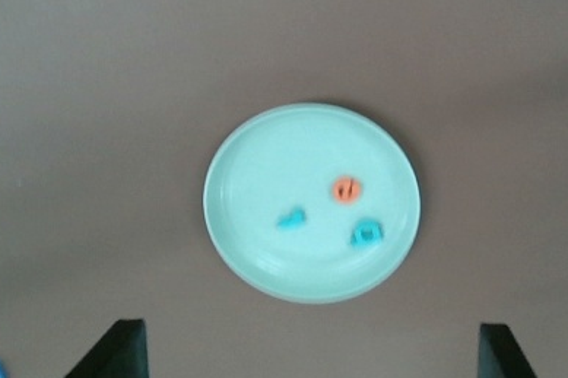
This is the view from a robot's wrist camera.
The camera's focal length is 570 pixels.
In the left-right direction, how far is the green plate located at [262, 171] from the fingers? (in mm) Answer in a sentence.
Laterally, the green plate located at [262, 171] lies away from the gripper tips by 72 millimeters to the left.

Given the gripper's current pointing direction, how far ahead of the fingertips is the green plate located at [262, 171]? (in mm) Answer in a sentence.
The gripper's remaining advance to be level with the green plate located at [262, 171] is 360 millimeters.

